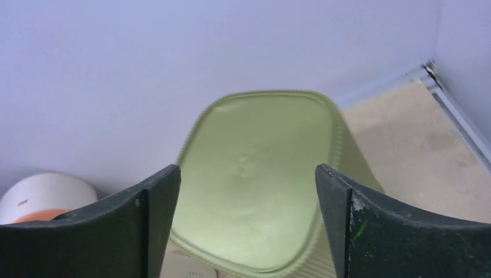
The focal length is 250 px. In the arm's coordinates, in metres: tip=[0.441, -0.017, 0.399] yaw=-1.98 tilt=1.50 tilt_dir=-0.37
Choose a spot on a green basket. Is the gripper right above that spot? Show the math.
Green basket: at (248, 226)
Going straight down, the gripper lands at: (302, 213)
Error right in the image ≈ -0.054 m
Error up in the image ≈ -0.004 m
Image right, in the arm's axes = (cos(yaw), sin(yaw)) = (cos(-1.98), sin(-1.98)) = (-0.398, -0.917)
Image up, in the arm's axes = (-sin(yaw), cos(yaw)) = (0.917, -0.398)
Move = error right × image right + error up × image up = -0.054 × (-0.398, -0.917) + (-0.004) × (0.917, -0.398) = (0.018, 0.051) m
Target = tip + move = (0.441, -0.017) + (0.018, 0.051) = (0.459, 0.034) m
Length of the move = √(0.018² + 0.051²) = 0.054 m
Lined up (within 0.02 m)? 0.054 ≥ 0.02, so no
